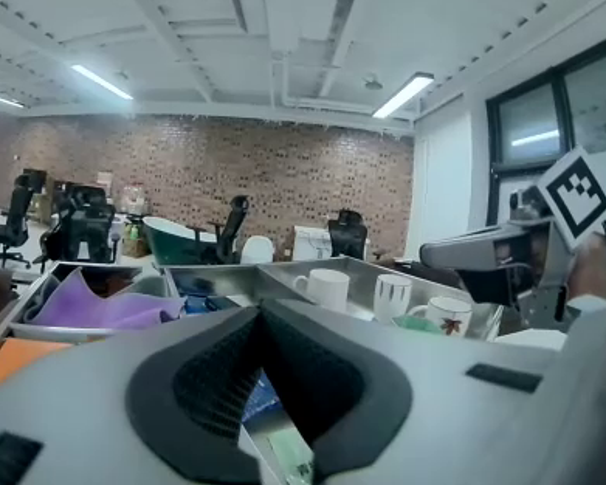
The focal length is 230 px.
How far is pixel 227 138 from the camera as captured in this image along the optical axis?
331.9 centimetres

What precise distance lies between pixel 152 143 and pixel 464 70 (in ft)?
15.23

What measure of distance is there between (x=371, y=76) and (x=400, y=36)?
1.759ft

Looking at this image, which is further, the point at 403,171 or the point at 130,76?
the point at 403,171

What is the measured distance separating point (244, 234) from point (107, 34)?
3327 mm

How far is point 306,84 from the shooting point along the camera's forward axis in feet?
9.31

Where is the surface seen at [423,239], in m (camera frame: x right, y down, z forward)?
(1.806, 0.003, 3.476)

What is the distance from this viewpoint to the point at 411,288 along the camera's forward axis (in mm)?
602

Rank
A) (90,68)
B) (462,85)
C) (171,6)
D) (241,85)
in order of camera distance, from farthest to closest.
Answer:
(241,85) → (462,85) → (90,68) → (171,6)

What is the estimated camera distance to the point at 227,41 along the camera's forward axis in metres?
1.84

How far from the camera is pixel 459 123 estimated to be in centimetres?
252.3

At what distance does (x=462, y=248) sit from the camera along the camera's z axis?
7.95 inches

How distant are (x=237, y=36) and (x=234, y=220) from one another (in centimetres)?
202.6

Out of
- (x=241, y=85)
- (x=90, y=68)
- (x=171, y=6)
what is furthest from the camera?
(x=241, y=85)

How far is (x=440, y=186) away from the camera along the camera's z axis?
3.06 m

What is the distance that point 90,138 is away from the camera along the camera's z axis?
2845 mm

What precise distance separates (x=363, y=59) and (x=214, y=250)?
2800 mm

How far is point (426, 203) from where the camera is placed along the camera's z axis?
134.03 inches

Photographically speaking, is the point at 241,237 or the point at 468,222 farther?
the point at 241,237

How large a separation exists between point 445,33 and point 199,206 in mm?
3882

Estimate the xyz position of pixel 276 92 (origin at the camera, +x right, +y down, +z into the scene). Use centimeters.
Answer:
(-31.8, -215.5, 293.0)

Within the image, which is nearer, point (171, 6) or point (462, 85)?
point (171, 6)

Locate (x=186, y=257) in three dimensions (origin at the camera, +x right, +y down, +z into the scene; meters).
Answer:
(-1.564, 0.261, 2.996)
